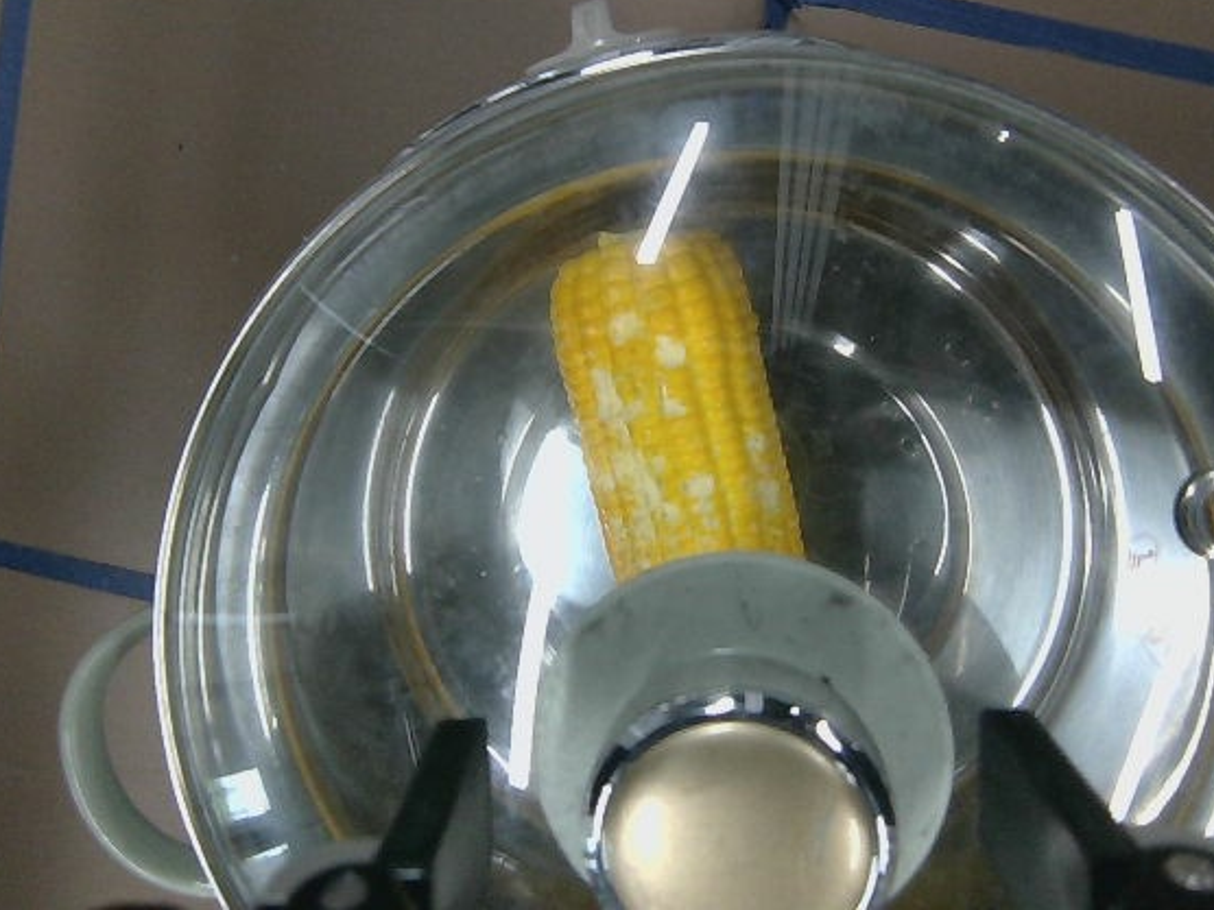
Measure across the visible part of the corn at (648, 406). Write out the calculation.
Real size: about 4.7 cm
Edge pixels: (577, 422), (765, 381)
Size in pixels = sqrt((765 - 577)^2 + (422 - 381)^2) = 192 px
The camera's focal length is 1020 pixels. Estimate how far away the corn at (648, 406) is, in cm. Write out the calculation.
Depth = focal length * real size / size in pixels = 1020 * 4.7 / 192 = 25.0 cm
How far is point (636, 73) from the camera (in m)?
0.20
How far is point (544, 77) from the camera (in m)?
0.20
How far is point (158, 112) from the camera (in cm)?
33.4
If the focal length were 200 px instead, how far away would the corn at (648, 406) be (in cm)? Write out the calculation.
Depth = focal length * real size / size in pixels = 200 * 4.7 / 192 = 4.9 cm
